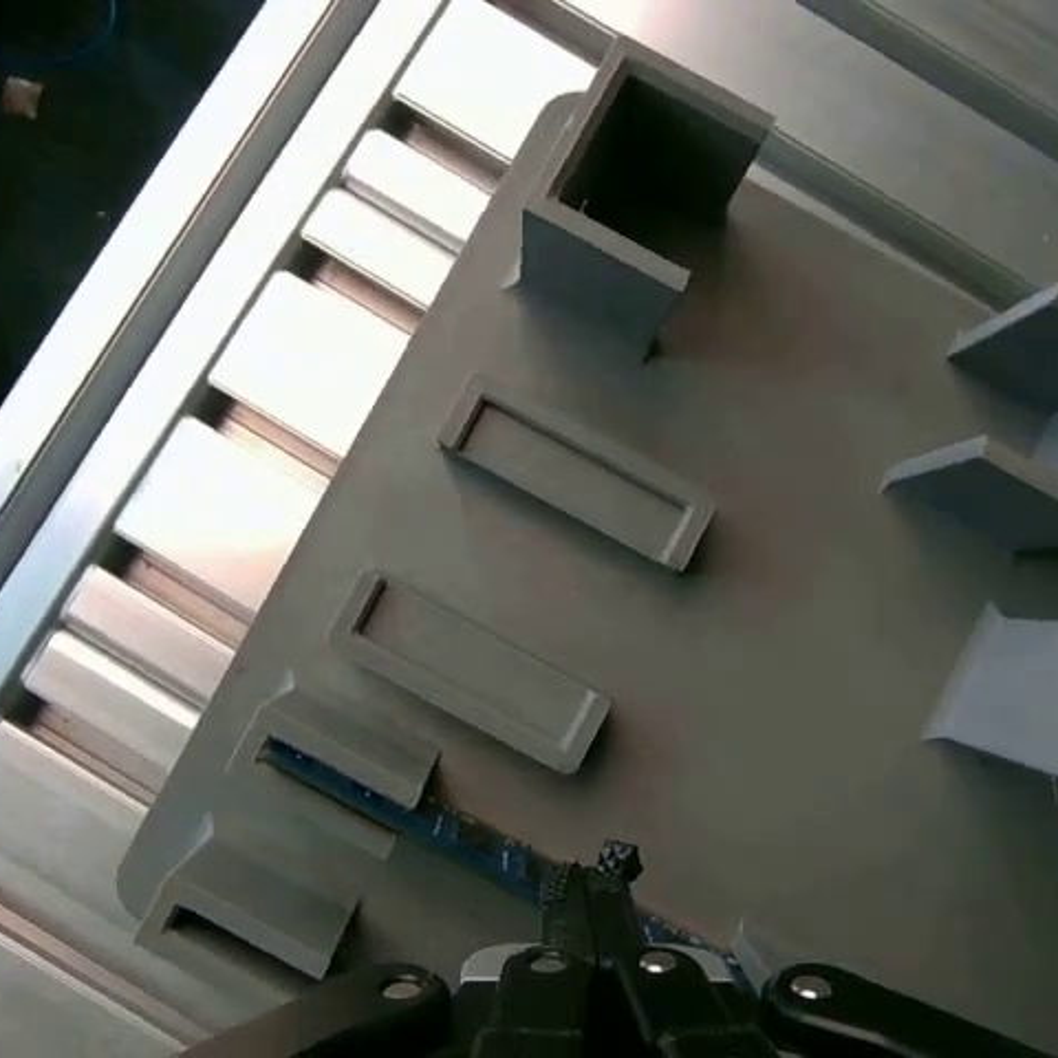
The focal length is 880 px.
The grey plastic holder plate @ 538,450 — depth?
roughly 18.3 cm

Edge to edge, how wide is the grey plastic holder plate @ 538,450?
roughly 1.7 cm

How long is the grey plastic holder plate @ 538,450 physically?
roughly 5.7 cm

